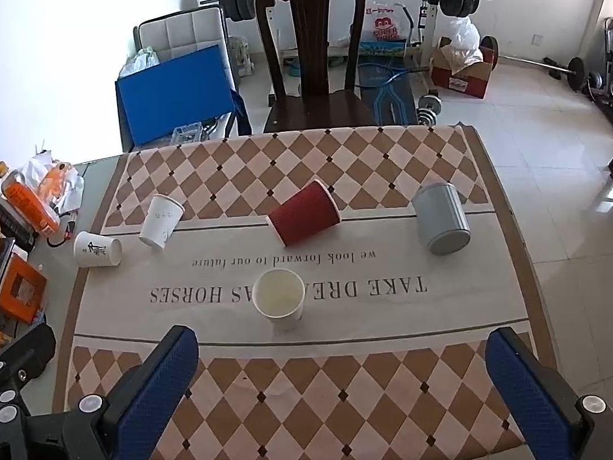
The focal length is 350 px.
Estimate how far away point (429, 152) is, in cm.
73.2
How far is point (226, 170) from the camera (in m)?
0.71
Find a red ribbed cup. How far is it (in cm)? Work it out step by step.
Location: (305, 214)
Edge pixels: (274, 228), (333, 197)
Size in the image = sqrt((333 - 274)**2 + (228 - 197)**2) = 67 px
True size ~ 10.8 cm
Distance from the camera = focal length * true size / size in the image = 350 * 10.8 / 67 = 56.4 cm
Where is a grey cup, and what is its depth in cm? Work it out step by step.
Location: (441, 217)
Edge pixels: (427, 184), (452, 253)
Size in the image = sqrt((452 - 427)**2 + (253 - 184)**2) = 73 px
True size ~ 12.5 cm
Distance from the camera = focal length * true size / size in the image = 350 * 12.5 / 73 = 59.9 cm
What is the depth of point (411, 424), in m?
0.43
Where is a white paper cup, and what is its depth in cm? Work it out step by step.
Location: (279, 296)
Edge pixels: (251, 294), (305, 294)
Size in the image = 305 - 251 = 54 px
True size ~ 7.7 cm
Distance from the camera = focal length * true size / size in the image = 350 * 7.7 / 54 = 49.9 cm
